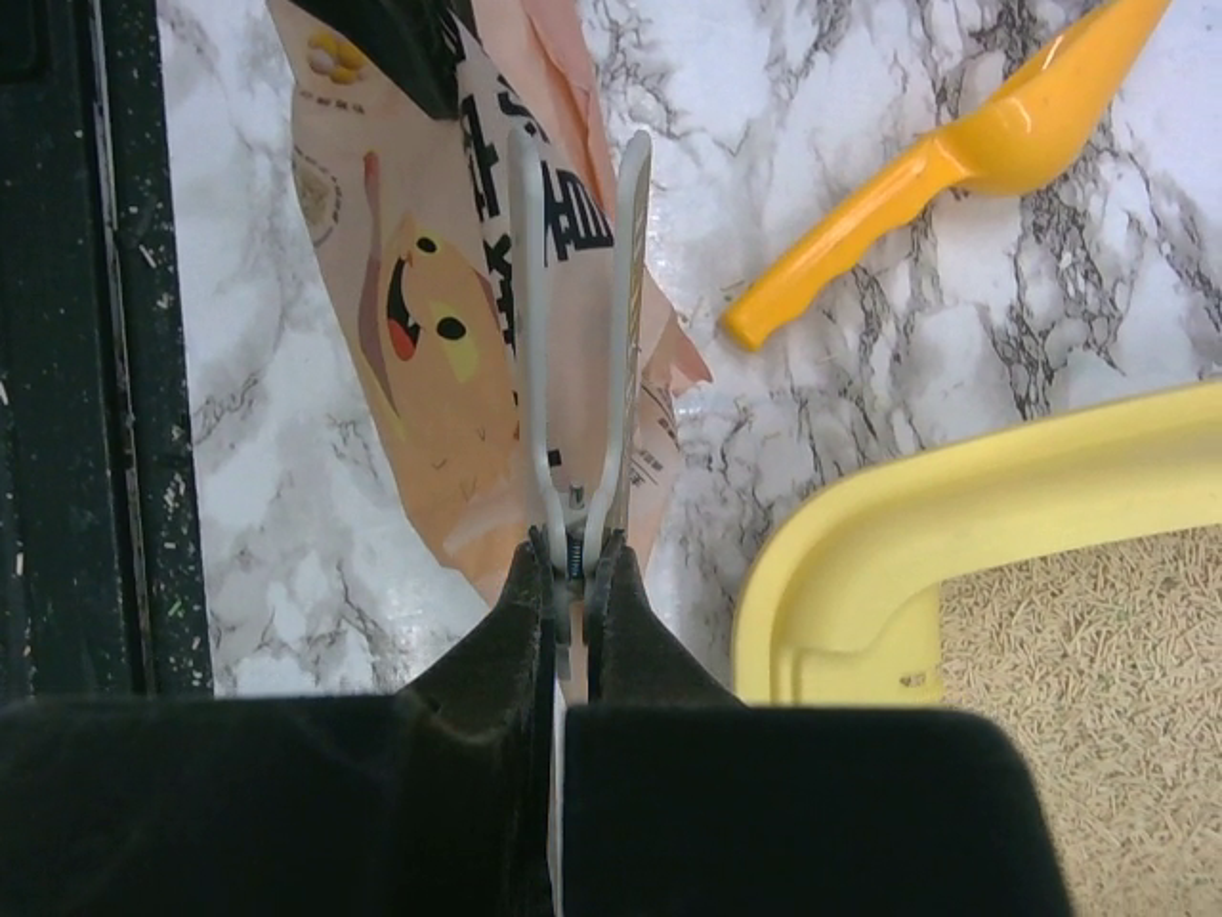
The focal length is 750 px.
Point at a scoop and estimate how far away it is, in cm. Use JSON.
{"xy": [1007, 148], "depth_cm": 29.0}
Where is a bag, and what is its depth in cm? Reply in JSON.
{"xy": [405, 109], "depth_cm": 20.0}
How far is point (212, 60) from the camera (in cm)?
32.7
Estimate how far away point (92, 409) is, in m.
0.33
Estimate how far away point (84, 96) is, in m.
0.33
